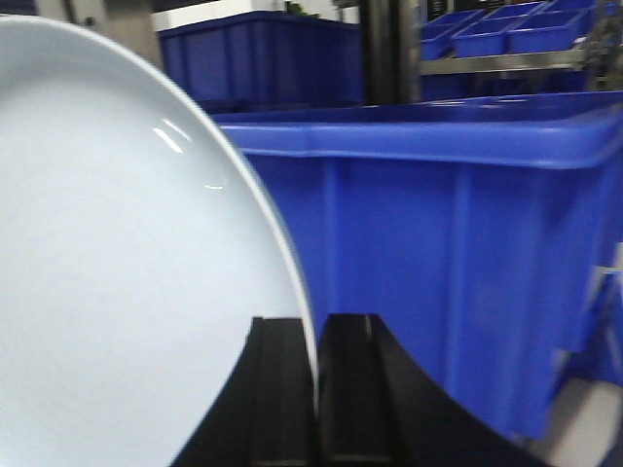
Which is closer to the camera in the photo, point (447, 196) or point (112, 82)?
point (112, 82)

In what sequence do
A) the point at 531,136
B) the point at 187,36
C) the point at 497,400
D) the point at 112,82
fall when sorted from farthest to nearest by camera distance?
the point at 187,36, the point at 497,400, the point at 531,136, the point at 112,82

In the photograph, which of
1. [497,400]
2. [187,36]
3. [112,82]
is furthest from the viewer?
[187,36]

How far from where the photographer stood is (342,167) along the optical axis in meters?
0.243

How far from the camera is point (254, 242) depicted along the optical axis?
0.137m

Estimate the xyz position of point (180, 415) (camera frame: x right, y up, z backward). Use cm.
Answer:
(-4.2, -6.4, -15.5)

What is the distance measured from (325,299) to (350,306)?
0.015m

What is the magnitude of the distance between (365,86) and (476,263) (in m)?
0.727

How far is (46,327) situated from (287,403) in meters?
0.117

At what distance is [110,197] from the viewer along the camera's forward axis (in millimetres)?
150

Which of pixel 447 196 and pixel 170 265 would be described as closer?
pixel 170 265

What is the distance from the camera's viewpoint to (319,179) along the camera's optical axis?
25.1cm

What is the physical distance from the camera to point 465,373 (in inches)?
9.43

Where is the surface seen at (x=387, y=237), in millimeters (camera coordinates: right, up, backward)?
(39, -10, -245)

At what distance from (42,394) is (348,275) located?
0.154 m

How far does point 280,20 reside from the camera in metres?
0.875

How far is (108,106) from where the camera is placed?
5.64 inches

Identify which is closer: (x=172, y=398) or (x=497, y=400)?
(x=172, y=398)

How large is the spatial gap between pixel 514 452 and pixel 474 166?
160 millimetres

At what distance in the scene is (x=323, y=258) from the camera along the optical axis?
265mm

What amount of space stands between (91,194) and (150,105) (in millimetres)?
37

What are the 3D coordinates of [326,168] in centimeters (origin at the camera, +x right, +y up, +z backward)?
(0.8, 2.5, -24.5)

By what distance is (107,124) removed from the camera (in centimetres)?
14.5
